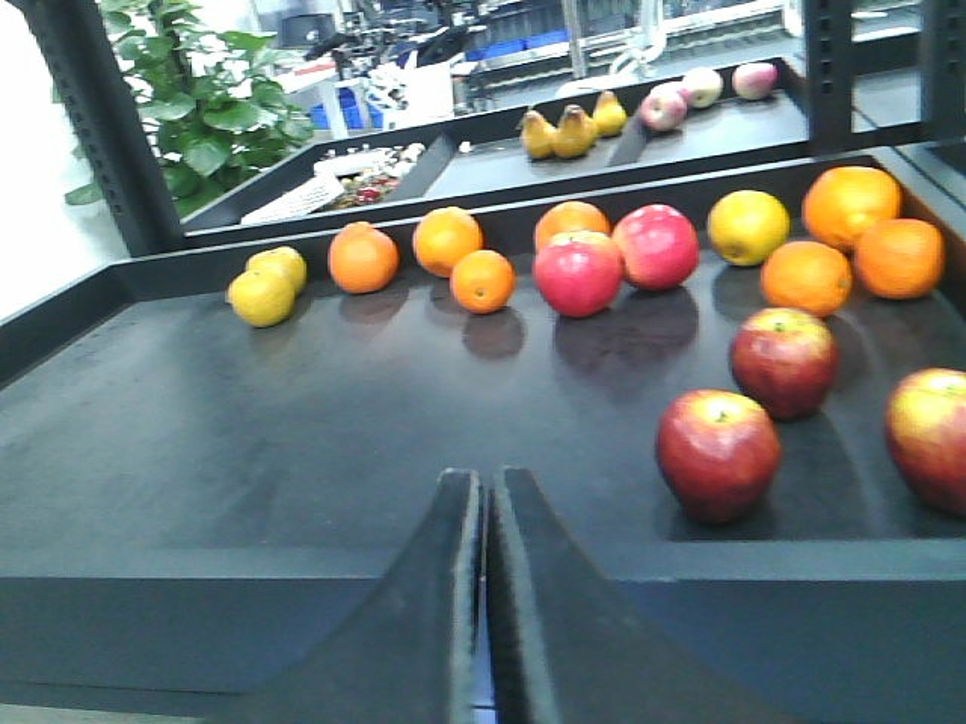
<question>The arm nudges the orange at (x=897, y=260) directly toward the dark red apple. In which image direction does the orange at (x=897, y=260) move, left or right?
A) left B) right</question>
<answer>A)</answer>
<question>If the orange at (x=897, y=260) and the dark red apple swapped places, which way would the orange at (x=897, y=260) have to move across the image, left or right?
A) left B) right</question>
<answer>A)</answer>
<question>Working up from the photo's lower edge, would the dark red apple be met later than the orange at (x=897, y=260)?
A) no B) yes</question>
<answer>A)</answer>
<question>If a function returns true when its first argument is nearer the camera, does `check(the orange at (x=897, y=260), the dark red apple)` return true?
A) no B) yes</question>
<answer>A)</answer>
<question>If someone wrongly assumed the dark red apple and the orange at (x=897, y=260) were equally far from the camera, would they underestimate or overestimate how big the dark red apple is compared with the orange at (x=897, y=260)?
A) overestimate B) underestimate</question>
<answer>A)</answer>
